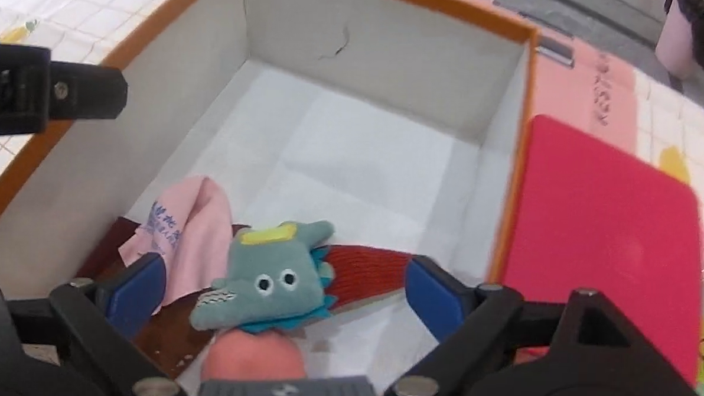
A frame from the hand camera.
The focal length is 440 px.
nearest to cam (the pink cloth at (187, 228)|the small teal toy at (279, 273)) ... The small teal toy.
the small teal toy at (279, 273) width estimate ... 6.4 centimeters.
